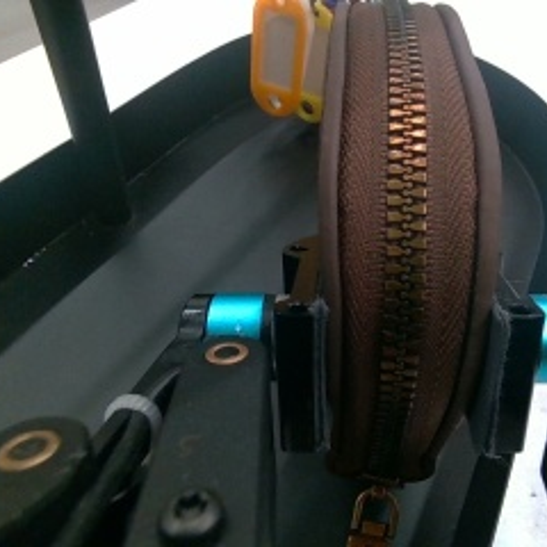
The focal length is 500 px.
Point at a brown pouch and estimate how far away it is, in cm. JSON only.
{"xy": [409, 190], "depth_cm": 7.3}
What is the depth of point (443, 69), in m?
0.080
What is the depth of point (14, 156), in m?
0.203
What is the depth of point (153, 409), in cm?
7.0
